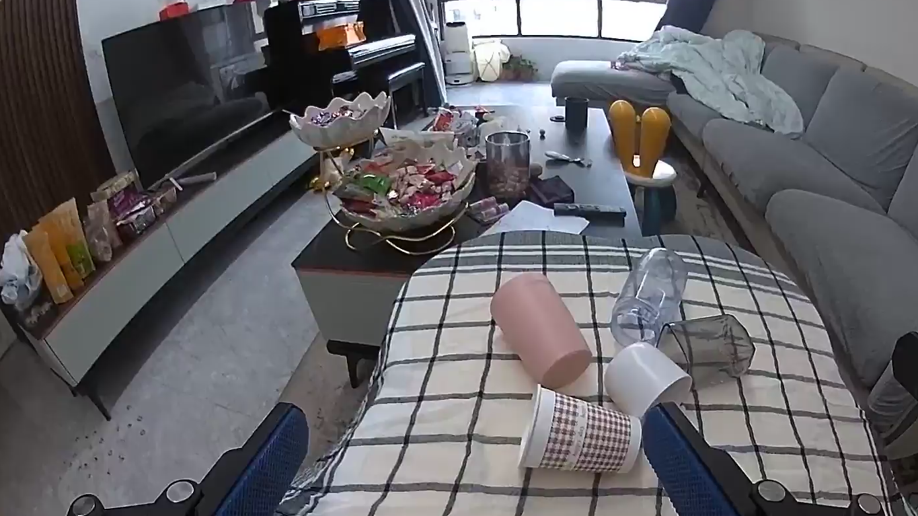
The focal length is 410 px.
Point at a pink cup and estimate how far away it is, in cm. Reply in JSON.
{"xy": [529, 311], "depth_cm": 40.0}
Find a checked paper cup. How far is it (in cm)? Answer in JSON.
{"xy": [570, 434], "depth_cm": 29.3}
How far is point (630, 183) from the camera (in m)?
1.374
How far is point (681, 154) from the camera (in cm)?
212.9
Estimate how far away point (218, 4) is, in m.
1.360
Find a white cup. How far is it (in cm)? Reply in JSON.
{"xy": [643, 377], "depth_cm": 32.8}
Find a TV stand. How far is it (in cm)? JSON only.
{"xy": [268, 159], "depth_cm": 170.1}
